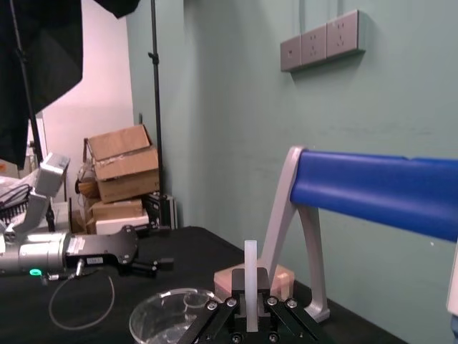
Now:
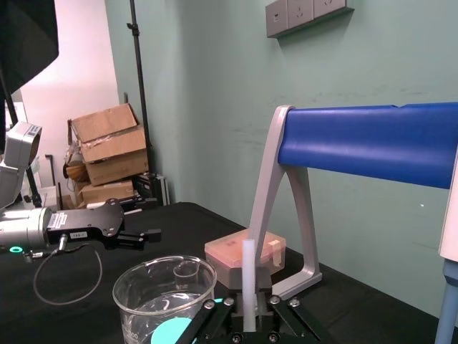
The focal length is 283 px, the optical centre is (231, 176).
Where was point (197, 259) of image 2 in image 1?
[209, 293]
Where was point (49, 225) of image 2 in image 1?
[68, 250]
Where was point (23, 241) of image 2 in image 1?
[43, 264]
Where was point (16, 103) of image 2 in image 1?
[37, 120]
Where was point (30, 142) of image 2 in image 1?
[60, 173]
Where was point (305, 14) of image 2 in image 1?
[318, 53]
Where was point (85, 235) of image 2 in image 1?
[101, 261]
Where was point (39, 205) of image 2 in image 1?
[52, 222]
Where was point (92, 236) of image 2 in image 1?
[107, 261]
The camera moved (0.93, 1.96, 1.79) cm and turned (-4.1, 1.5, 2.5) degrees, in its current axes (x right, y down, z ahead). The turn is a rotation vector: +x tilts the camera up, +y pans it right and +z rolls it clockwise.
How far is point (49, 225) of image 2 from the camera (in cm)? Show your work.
Match in image 1: (68, 250)
Lens distortion: small
Corrected for the turn = (68, 250) rotated by (4.1, -1.5, -2.5) degrees = (64, 237)
Parallax in x = 64 - 49 = 15 px
Pixels from centre = 64 - 231 = -167 px
Depth = (focal length · move right - pixels from centre · move ahead) / parallax = (283 · 0.93 - (-167) · 1.79) / 15 = (263.19 - (-298.93)) / 15 = 562.12 / 15 = 37.5 cm
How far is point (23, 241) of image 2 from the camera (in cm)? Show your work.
Match in image 1: (43, 264)
Lens distortion: small
Corrected for the turn = (43, 264) rotated by (4.1, -1.5, -2.5) degrees = (40, 252)
Parallax in x = 40 - 23 = 17 px
Pixels from centre = 40 - 231 = -191 px
Depth = (focal length · move right - pixels from centre · move ahead) / parallax = (283 · 0.93 - (-191) · 1.79) / 17 = (263.19 - (-341.89)) / 17 = 605.08 / 17 = 35.6 cm
